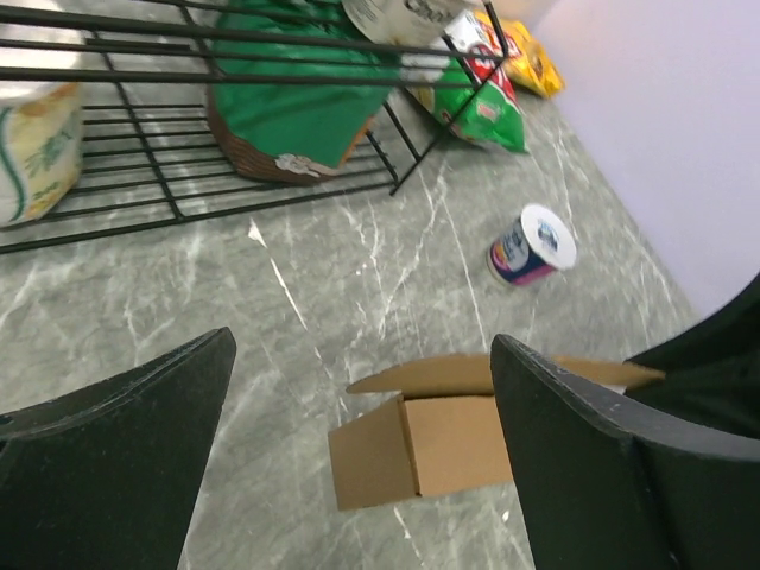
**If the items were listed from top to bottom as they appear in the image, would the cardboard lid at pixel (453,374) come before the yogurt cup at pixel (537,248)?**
no

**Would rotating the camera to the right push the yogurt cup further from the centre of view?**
no

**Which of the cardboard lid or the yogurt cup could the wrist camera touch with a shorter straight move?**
the cardboard lid

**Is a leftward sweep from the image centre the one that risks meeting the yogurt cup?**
no

